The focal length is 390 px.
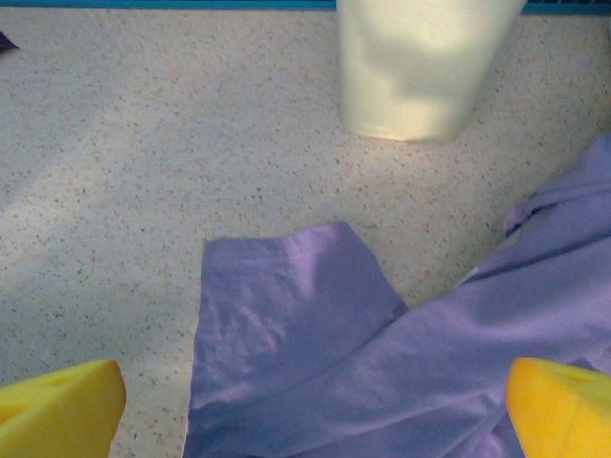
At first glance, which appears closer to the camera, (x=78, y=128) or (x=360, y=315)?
(x=360, y=315)

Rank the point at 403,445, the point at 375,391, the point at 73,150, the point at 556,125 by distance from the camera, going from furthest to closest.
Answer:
the point at 73,150, the point at 556,125, the point at 375,391, the point at 403,445

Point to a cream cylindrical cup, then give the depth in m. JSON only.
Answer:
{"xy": [416, 64], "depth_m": 0.284}

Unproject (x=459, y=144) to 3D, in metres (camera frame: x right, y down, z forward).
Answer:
(0.146, -0.079, 0.364)

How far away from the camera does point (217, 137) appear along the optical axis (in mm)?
389

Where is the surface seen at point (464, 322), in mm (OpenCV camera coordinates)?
(113, 67, 271)

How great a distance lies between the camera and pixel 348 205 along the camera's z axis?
34.4 centimetres

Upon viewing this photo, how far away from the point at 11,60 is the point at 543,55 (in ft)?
1.979

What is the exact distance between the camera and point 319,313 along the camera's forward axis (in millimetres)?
302

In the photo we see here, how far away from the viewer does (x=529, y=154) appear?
13.94 inches

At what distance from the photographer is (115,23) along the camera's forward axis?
48.2cm

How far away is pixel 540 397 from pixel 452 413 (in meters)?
0.196

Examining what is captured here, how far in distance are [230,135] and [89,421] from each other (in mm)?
337

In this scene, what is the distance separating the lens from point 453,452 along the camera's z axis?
0.245 metres

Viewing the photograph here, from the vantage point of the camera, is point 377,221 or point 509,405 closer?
point 509,405

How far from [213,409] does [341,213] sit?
18.6 cm

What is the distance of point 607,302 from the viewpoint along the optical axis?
22.7cm

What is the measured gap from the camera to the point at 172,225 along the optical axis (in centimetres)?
34.7
